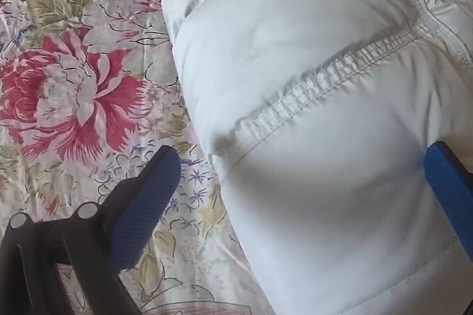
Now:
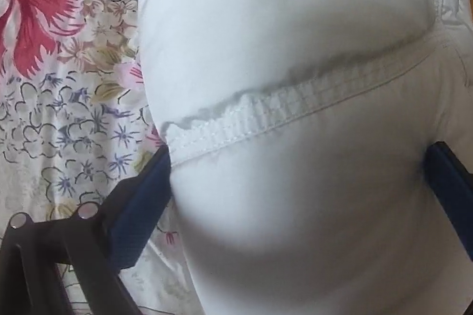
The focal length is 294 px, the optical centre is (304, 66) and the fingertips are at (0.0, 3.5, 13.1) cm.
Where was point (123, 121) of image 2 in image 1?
[196, 167]
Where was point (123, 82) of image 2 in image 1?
[191, 140]
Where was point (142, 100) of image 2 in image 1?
[201, 146]
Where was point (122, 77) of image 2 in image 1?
[189, 136]
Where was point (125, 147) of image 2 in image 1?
[200, 184]
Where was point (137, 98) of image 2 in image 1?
[204, 148]
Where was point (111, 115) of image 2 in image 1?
[186, 164]
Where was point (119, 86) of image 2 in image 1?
[188, 143]
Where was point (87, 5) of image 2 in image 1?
[151, 94]
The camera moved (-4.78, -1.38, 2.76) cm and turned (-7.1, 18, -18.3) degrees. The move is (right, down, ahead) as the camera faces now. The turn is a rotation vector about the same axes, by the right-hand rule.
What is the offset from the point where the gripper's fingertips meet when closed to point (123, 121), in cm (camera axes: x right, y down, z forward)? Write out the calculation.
Match in image 1: (196, 167)
Lens distortion: too large to triangulate
Depth: about 11.5 cm
Right of the camera: about -8.3 cm
Down from the camera: about 2.6 cm
Offset = (right, down, depth) - fingertips = (-8.3, 2.6, 11.5) - (0.0, 3.5, 13.1) = (-8.3, -0.9, -1.6) cm
Between the fingers? no
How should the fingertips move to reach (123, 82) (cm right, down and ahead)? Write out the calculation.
Match in image 1: (191, 140)
Lens distortion: too large to triangulate
Depth: about 12.1 cm
Right of the camera: about -8.7 cm
Down from the camera: about 0.8 cm
Offset = (right, down, depth) - fingertips = (-8.7, 0.8, 12.1) - (0.0, 3.5, 13.1) = (-8.7, -2.7, -1.0) cm
Between the fingers? no
